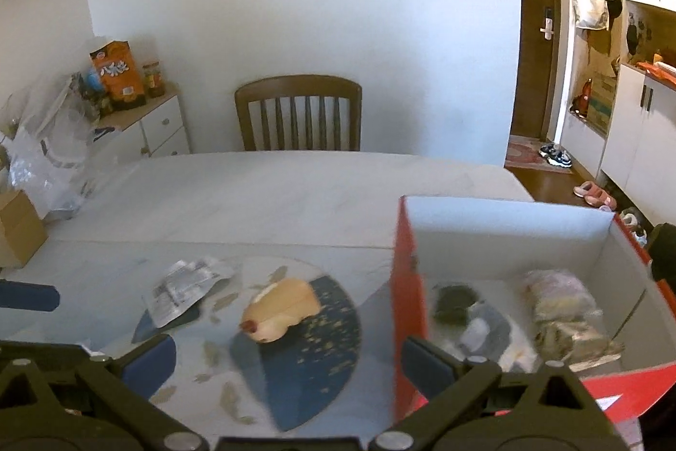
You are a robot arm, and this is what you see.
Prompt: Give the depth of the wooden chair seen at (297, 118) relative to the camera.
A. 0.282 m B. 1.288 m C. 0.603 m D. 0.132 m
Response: B. 1.288 m

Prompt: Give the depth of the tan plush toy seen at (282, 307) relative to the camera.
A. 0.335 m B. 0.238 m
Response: A. 0.335 m

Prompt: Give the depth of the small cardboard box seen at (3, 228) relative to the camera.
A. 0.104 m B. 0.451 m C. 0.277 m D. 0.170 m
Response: B. 0.451 m

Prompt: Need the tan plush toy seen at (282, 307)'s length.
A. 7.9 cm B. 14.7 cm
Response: A. 7.9 cm

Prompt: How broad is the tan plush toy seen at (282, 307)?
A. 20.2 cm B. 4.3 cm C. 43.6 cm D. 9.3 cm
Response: B. 4.3 cm

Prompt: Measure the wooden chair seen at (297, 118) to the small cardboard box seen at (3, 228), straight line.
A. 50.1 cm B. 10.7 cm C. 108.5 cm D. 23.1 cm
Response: C. 108.5 cm

